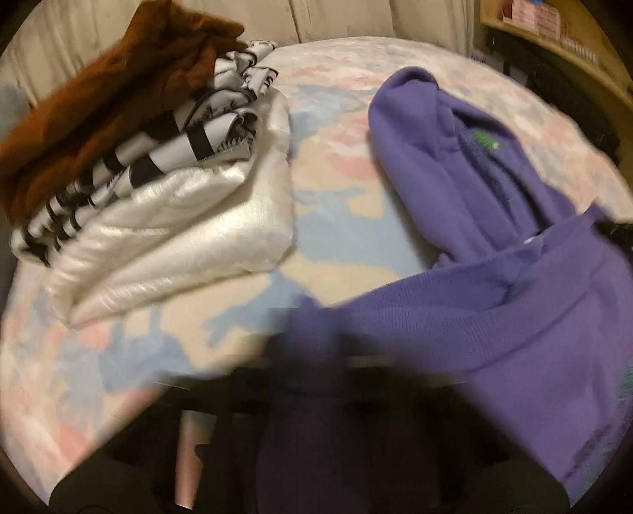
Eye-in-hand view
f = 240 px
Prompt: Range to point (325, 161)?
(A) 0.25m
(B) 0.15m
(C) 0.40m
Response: (A) 0.25m

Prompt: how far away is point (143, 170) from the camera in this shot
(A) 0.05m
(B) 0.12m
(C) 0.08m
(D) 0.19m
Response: (B) 0.12m

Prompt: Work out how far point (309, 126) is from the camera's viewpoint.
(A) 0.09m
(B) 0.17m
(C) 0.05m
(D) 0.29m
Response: (D) 0.29m

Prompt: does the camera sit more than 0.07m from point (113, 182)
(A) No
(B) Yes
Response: (B) Yes

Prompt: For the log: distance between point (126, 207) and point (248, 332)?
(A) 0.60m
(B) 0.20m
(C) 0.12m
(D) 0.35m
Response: (C) 0.12m

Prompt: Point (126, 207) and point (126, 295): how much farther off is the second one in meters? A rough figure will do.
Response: 0.03m

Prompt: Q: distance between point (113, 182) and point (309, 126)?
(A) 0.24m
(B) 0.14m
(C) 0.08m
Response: (A) 0.24m

